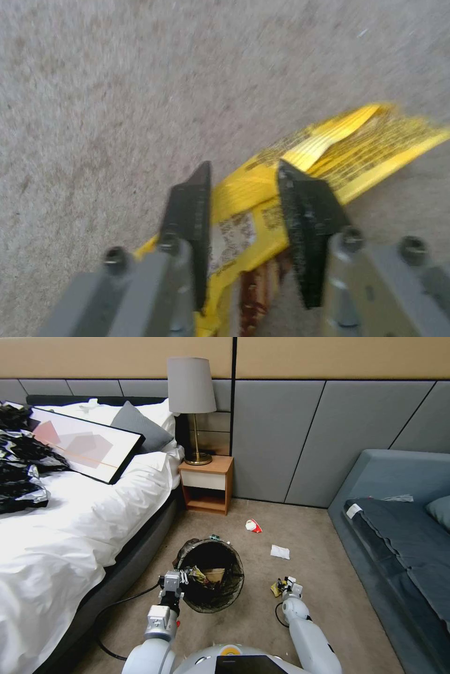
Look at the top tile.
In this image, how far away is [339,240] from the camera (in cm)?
8.5

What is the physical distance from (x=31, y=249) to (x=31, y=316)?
0.030m

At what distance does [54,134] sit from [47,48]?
0.225 ft

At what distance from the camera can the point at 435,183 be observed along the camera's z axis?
160mm

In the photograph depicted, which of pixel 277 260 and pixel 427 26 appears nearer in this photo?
pixel 277 260

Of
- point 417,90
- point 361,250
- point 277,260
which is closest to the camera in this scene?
point 361,250

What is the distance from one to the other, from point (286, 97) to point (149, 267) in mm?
142

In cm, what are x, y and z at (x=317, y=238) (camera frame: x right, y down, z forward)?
(3.0, 1.7, 8.9)

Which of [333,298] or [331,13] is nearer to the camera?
[333,298]

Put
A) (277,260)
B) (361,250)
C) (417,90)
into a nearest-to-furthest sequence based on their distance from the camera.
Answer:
1. (361,250)
2. (277,260)
3. (417,90)

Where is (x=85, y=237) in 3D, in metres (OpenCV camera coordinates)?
(-0.085, 0.032, 0.164)

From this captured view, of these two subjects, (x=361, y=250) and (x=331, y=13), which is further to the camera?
(x=331, y=13)

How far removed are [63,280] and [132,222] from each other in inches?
1.79

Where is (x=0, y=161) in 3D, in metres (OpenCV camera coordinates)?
(-0.157, -0.004, 0.188)

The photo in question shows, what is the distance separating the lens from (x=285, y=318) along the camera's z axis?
0.473 ft

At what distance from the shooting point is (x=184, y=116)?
0.189 meters

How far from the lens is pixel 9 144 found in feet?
0.632

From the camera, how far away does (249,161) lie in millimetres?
146

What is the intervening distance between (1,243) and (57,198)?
0.125ft

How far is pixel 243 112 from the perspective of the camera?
18.7 cm

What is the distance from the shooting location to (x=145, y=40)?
0.712ft

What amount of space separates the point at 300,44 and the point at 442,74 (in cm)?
9.4

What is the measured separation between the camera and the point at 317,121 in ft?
0.591
